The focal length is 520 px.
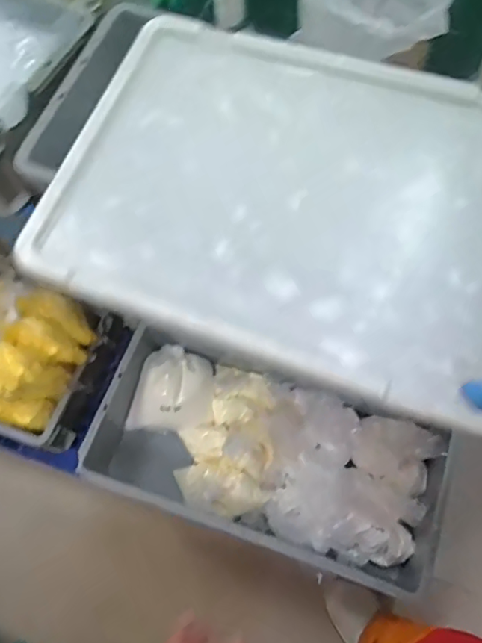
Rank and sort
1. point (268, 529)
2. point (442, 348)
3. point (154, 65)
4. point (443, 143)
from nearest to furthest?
1. point (442, 348)
2. point (443, 143)
3. point (154, 65)
4. point (268, 529)

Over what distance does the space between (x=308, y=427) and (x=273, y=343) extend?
518 millimetres

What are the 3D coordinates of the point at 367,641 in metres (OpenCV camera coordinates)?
(0.266, 0.669, 1.100)

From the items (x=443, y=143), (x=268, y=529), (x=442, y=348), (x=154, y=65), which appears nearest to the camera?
(x=442, y=348)

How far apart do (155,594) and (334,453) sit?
1.742 feet

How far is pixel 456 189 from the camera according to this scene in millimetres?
645

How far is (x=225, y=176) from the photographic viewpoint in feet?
2.244

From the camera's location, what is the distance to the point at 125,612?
1.164 meters

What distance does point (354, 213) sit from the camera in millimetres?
660

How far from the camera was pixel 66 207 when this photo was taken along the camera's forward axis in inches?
26.94

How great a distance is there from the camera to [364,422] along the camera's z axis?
1049 millimetres

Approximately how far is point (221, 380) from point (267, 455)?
0.180 metres

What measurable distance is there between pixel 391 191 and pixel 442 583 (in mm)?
1114

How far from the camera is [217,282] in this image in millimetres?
641

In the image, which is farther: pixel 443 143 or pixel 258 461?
pixel 258 461

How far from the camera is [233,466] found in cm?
106.1

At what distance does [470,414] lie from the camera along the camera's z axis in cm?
55.3

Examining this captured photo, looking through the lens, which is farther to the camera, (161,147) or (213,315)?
(161,147)

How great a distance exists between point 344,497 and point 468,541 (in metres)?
0.508

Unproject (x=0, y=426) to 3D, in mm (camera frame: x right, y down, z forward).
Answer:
(-551, 239, 1247)

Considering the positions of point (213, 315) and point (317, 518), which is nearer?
point (213, 315)

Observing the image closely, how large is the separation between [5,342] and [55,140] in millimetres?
504

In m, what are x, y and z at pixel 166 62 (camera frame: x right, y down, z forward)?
(-0.106, -0.368, 0.736)
